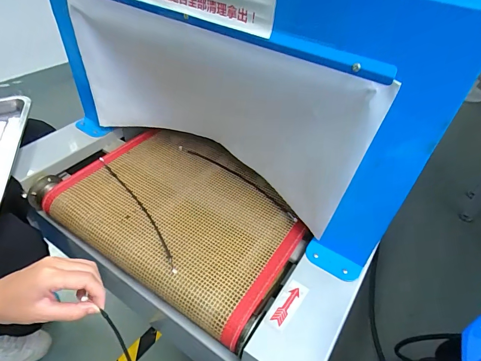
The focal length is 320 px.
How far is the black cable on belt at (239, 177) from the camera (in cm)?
58.5
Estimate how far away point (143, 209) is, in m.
0.516
